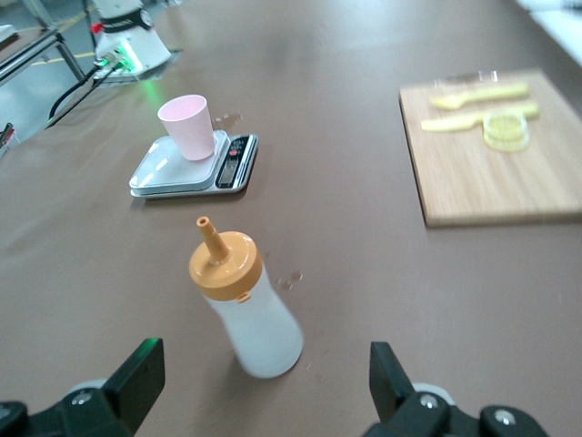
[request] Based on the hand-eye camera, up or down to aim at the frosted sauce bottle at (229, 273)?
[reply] Up.
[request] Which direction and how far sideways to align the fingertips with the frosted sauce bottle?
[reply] Left: 3.4 cm.
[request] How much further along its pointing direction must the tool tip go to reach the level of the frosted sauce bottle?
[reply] 9.0 cm.
